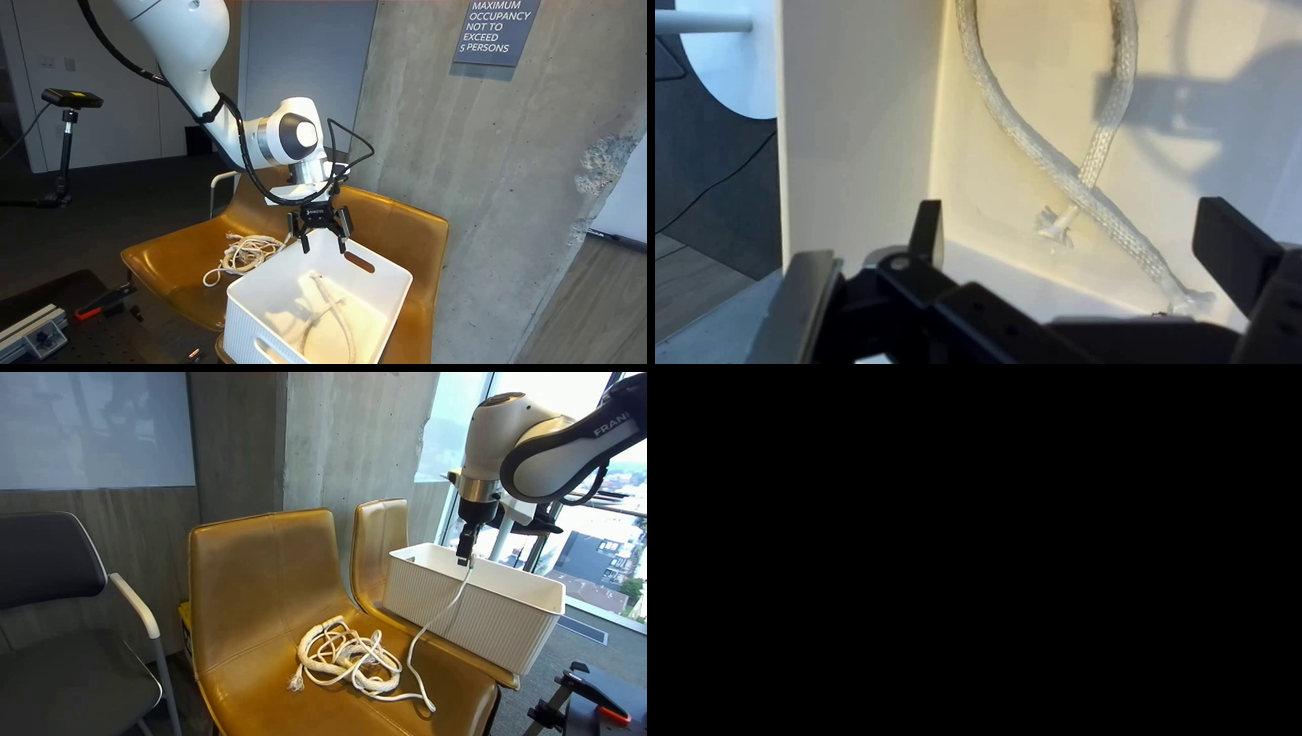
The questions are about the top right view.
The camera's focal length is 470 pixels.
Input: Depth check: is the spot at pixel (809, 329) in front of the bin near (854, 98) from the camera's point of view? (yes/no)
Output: Yes.
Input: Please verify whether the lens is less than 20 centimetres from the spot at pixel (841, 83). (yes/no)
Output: No.
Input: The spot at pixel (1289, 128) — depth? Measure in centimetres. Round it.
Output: 30 centimetres.
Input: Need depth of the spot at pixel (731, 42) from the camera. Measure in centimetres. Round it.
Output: 136 centimetres.
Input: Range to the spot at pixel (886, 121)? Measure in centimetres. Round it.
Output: 37 centimetres.
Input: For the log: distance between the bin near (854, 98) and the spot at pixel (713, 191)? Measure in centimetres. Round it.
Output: 148 centimetres.
